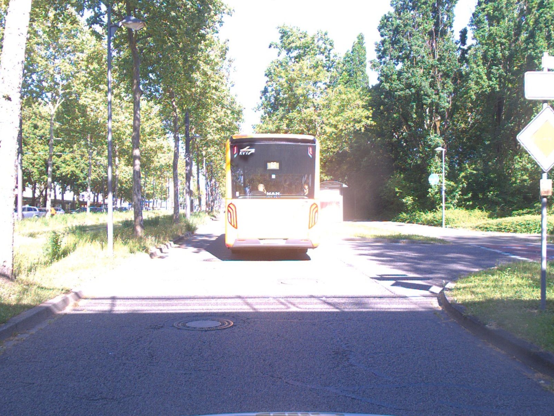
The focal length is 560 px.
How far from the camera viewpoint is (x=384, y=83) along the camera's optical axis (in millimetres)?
35910

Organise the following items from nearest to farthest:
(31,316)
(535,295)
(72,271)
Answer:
(31,316) < (535,295) < (72,271)

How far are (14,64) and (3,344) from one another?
14.7ft

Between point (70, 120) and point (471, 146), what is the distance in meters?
38.3

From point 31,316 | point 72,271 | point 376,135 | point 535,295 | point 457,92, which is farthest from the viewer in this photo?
point 376,135

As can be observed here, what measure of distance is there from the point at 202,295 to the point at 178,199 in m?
23.6

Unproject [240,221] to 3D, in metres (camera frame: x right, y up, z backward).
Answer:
(-0.93, -0.33, -14.39)

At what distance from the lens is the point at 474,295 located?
27.8ft

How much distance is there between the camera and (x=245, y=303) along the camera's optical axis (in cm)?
875

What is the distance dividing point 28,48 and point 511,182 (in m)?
33.7

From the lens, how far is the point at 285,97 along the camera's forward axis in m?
46.4

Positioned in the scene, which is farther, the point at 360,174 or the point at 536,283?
the point at 360,174

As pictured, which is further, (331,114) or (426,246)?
(331,114)

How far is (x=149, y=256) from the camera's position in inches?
619

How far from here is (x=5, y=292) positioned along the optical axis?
803 cm

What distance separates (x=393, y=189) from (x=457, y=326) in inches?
1489

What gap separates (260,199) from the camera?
14.6 metres

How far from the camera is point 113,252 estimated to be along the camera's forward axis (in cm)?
1497

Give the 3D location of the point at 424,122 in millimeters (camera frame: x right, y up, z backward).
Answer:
(10087, 5585, -38268)

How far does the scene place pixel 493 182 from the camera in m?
38.7

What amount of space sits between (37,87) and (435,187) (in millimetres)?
31769

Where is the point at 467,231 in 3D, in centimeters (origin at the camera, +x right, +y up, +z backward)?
(989, -115, -2920)

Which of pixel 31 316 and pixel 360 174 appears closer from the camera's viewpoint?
pixel 31 316
